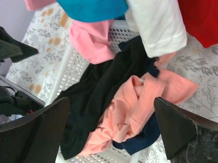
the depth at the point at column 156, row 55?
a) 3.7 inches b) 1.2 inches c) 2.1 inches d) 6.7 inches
d)
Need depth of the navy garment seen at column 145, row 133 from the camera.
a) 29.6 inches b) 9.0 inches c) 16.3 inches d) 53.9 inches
b)
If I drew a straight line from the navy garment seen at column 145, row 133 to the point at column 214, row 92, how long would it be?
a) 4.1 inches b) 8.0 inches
b)
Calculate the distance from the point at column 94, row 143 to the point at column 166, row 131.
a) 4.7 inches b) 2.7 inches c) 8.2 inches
c)
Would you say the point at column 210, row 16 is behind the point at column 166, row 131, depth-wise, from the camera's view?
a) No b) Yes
b)
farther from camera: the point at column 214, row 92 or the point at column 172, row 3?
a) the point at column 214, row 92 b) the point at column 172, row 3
a)
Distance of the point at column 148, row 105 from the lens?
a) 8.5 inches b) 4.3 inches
a)
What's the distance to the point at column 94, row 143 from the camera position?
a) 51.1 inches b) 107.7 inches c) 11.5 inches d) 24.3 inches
c)
